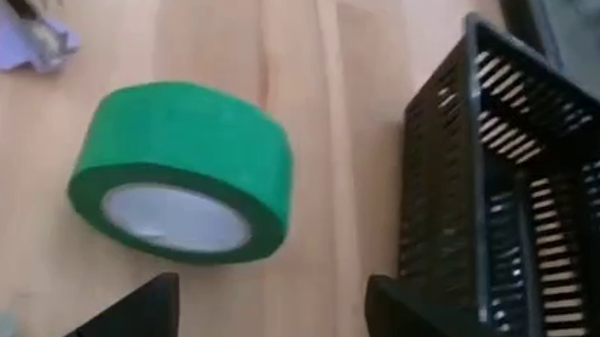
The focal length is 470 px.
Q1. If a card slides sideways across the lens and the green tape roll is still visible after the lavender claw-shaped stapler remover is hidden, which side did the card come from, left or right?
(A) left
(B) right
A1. A

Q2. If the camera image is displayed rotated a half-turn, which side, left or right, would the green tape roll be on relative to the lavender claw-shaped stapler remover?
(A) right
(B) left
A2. B

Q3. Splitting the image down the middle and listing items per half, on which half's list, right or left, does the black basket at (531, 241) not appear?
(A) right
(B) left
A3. B

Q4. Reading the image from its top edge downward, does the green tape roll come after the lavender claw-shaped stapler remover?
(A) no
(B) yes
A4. B

